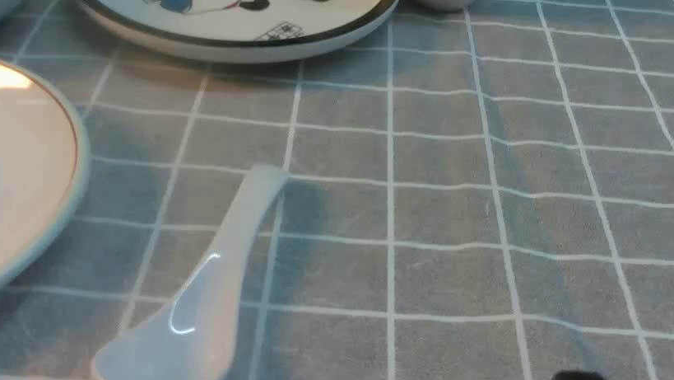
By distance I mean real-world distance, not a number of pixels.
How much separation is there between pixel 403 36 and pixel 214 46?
0.398ft

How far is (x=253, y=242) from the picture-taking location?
308 mm

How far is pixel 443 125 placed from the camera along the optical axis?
0.386m

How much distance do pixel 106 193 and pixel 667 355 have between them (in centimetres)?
23.8

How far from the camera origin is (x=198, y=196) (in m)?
0.329

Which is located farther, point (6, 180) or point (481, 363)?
point (6, 180)

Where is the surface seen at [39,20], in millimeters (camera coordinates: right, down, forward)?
(-163, -93, 431)

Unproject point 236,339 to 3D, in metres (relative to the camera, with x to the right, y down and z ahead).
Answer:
(-0.036, 0.054, 0.270)

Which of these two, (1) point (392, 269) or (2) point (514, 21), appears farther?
(2) point (514, 21)

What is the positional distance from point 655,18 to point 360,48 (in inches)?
8.38

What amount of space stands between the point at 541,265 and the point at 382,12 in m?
0.190

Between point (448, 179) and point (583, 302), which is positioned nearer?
point (583, 302)

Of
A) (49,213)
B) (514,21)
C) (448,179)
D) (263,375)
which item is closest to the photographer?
(263,375)

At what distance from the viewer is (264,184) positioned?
0.333 metres

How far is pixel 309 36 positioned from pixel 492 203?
0.461 ft

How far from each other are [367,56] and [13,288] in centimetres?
23.3

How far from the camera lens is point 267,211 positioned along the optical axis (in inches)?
12.70

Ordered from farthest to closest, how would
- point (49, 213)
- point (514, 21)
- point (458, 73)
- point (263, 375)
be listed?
point (514, 21), point (458, 73), point (49, 213), point (263, 375)

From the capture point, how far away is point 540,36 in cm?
46.9

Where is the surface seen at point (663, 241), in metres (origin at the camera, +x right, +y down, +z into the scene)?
(0.147, 0.023, 0.329)

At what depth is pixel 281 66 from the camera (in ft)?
1.370

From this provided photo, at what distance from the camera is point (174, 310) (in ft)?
0.866

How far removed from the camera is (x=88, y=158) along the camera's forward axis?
314 mm
